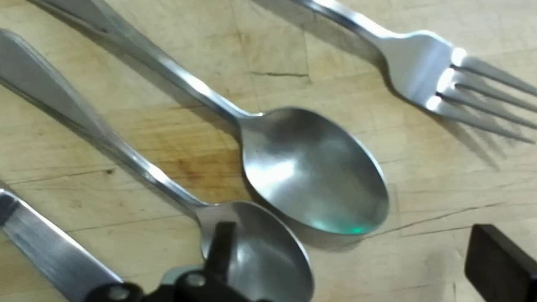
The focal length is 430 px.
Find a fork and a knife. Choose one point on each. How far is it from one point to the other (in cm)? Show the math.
Fork: at (438, 75), depth ≈ 17.5 cm
Knife: at (67, 265), depth ≈ 18.3 cm
Gap in the image plane ≈ 17.2 cm
Depth gap = 18.3 − 17.5 = 0.8 cm
Straight-line distance = √(gap in the image plane² + depth gap²) = √(17.2² + 0.8²) = 17.2 cm
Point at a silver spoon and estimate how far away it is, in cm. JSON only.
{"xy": [311, 168], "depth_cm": 17.3}
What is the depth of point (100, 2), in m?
0.172
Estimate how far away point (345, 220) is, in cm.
17.3
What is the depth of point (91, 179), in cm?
18.2
